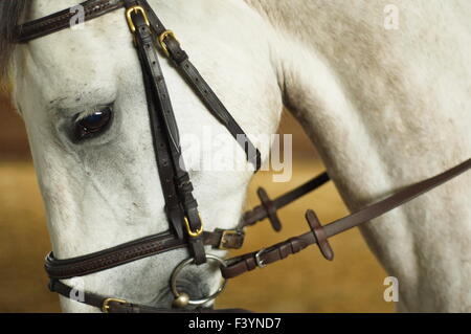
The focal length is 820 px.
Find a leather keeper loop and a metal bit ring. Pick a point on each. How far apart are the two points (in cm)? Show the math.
Leather keeper loop: at (319, 235), depth ≈ 108.8 cm
Metal bit ring: at (189, 263), depth ≈ 109.1 cm
Offset across the image ≈ 17.5 cm
Depth offset = 109.1 − 108.8 = 0.3 cm
Straight-line distance = √(offset across the image² + depth offset²) = √(17.5² + 0.3²) = 17.5 cm
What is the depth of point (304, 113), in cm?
113.3
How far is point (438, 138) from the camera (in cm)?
106.0
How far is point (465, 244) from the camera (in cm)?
108.2
